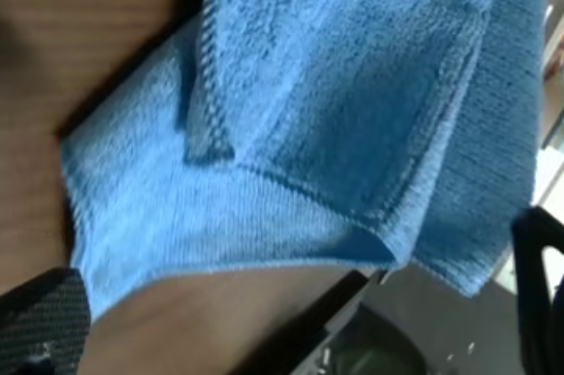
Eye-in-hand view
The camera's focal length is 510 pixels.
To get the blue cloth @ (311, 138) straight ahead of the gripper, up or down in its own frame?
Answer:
down
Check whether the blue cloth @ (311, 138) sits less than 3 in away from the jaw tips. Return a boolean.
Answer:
false
